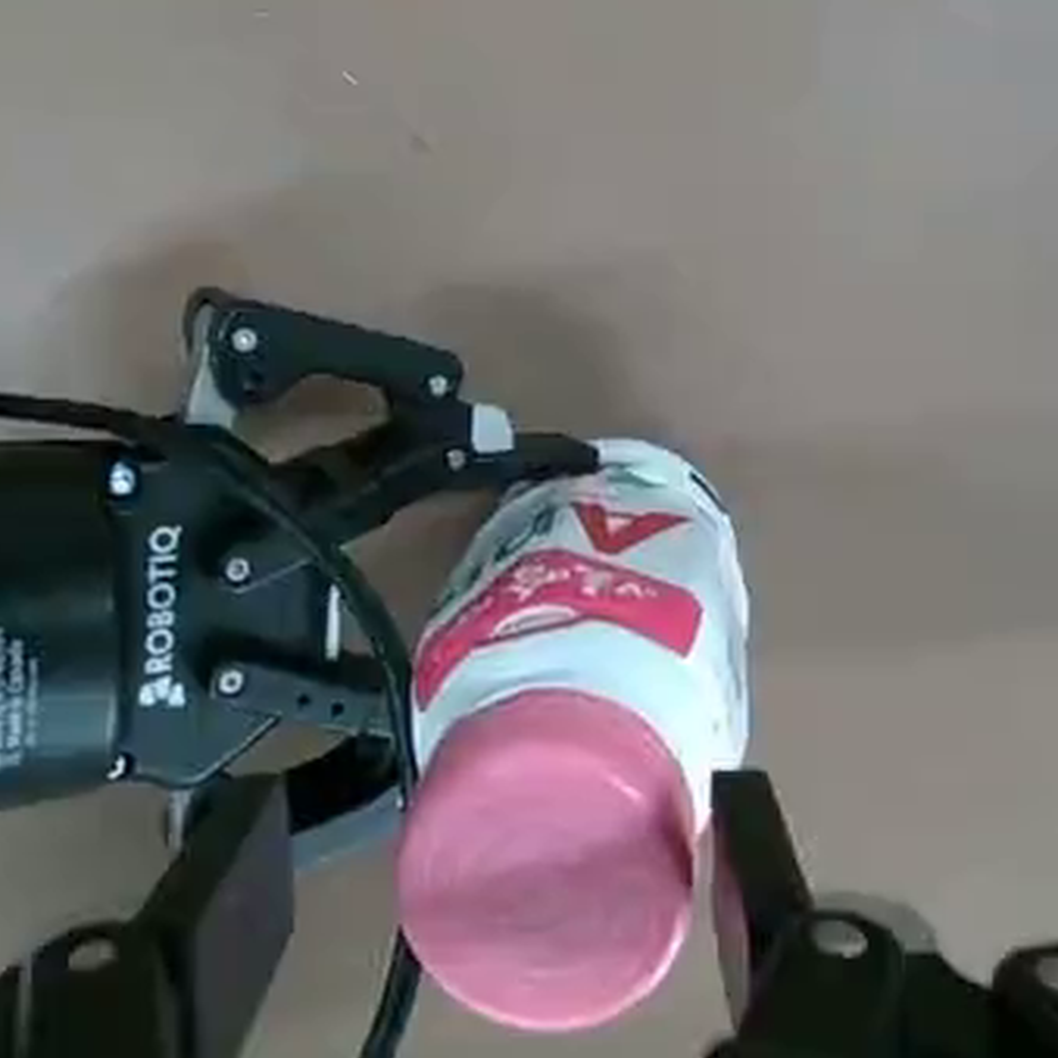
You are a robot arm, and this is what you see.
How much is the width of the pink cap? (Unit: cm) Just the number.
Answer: 3.3
